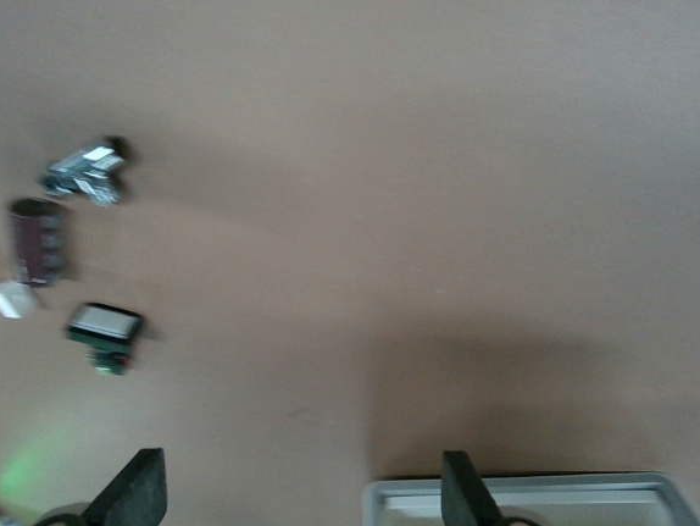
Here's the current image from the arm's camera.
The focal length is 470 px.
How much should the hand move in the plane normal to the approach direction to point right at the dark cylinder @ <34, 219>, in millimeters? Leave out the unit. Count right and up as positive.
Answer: [-198, 103]
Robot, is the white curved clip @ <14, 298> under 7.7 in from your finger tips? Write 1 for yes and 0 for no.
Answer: 0
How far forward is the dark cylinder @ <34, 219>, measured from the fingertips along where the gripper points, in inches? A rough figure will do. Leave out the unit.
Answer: 7
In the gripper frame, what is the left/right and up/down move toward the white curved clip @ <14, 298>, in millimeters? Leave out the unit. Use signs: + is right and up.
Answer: [-244, 44]
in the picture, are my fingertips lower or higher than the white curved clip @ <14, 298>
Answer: lower
